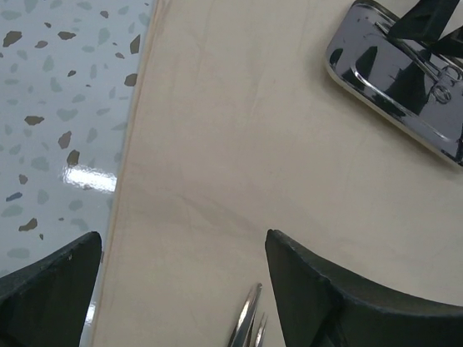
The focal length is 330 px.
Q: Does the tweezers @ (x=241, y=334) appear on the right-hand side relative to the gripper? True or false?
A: true
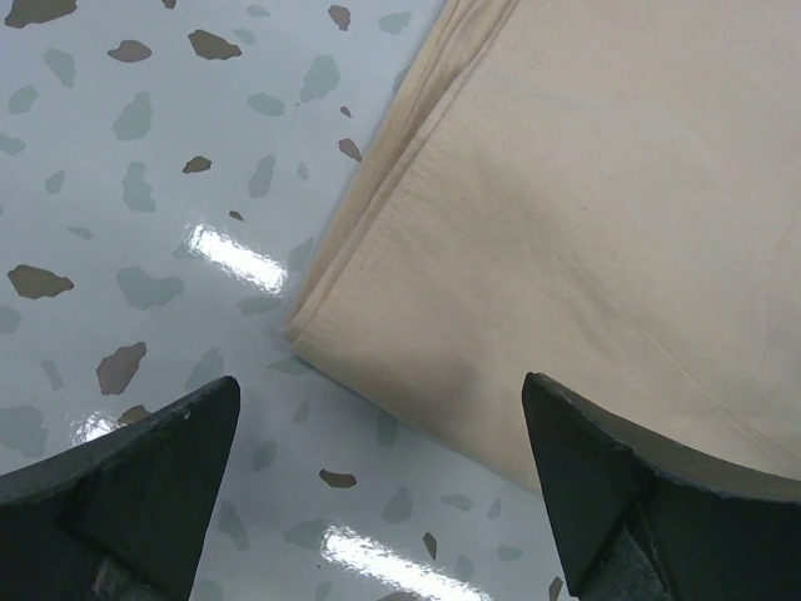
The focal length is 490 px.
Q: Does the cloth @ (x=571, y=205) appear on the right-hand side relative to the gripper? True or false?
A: true
